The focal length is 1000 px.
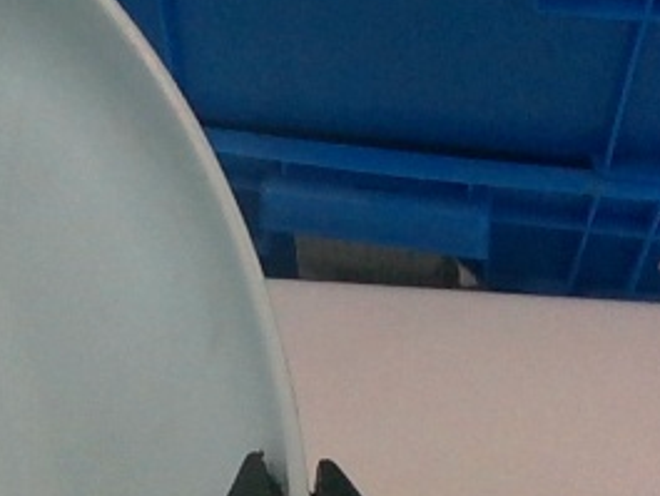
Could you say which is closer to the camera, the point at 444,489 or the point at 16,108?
the point at 16,108

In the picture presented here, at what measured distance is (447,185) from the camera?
454 millimetres

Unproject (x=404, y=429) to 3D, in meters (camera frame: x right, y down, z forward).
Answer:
(0.029, 0.075, 0.416)

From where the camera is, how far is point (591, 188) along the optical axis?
434mm

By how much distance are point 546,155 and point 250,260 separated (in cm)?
36.5

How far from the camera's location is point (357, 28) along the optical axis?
403 millimetres

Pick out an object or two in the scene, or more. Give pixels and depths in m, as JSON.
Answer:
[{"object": "blue tray", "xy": [392, 16], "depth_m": 0.395}]

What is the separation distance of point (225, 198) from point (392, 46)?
0.325m

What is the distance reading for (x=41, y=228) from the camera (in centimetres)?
11.3

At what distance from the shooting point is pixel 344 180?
46.1 centimetres

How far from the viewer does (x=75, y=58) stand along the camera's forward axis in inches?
4.30

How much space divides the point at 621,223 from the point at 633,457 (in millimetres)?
105

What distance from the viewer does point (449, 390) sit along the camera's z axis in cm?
42.8

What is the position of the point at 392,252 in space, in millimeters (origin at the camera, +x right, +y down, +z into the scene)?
(29, 3, 492)

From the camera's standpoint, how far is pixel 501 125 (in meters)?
0.432

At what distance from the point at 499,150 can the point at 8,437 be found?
354 mm
